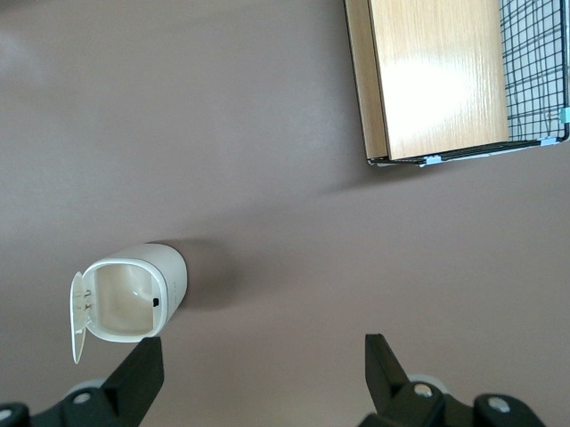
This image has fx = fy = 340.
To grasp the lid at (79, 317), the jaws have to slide left.
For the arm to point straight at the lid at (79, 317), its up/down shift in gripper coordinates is 0.13 m down.
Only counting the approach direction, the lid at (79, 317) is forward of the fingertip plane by 0.30 m.
